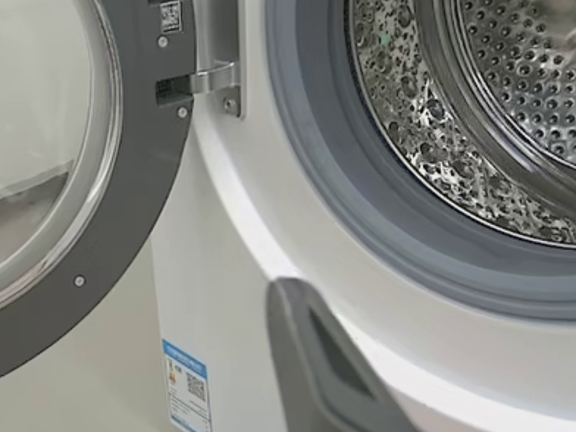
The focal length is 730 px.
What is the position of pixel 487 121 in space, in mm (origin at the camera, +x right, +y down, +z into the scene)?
(206, -100, 876)

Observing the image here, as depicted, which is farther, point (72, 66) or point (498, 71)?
point (498, 71)

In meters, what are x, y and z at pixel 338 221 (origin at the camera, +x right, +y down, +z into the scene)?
(0.033, 0.004, 0.552)

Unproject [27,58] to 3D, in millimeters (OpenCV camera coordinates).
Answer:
(-154, -96, 420)

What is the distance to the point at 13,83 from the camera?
418mm

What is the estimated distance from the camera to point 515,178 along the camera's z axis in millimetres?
856

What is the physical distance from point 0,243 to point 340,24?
30.9 cm

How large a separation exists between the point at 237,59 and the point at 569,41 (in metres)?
0.403

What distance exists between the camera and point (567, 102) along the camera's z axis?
32.97 inches

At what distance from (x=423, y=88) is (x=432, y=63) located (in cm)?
3.7

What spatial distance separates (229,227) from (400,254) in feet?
0.481

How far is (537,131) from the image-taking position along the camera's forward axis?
2.803 ft

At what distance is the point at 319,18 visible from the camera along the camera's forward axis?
0.561 m

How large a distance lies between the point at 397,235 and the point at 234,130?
0.524 ft

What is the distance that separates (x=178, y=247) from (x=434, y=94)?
36.3 cm

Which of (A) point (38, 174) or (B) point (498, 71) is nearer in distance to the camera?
(A) point (38, 174)

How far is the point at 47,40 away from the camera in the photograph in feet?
1.392

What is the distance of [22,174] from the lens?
0.433 metres

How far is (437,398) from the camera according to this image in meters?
0.521

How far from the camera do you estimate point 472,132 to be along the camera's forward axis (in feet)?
2.836
